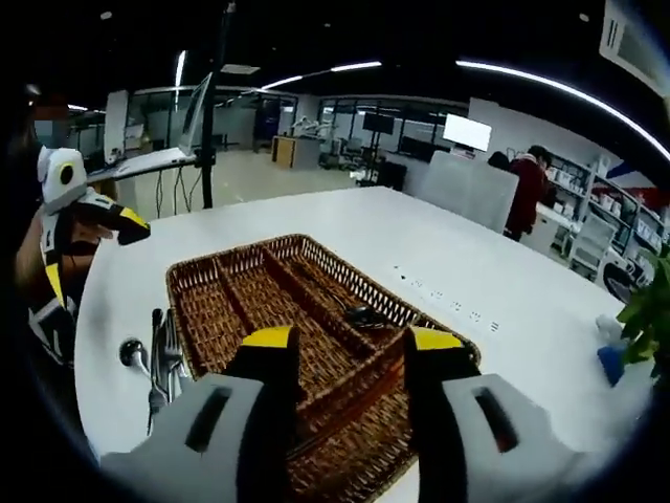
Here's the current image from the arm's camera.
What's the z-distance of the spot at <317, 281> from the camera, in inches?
13.9 in
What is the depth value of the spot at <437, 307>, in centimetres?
33.9 cm
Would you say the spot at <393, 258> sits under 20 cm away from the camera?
nope
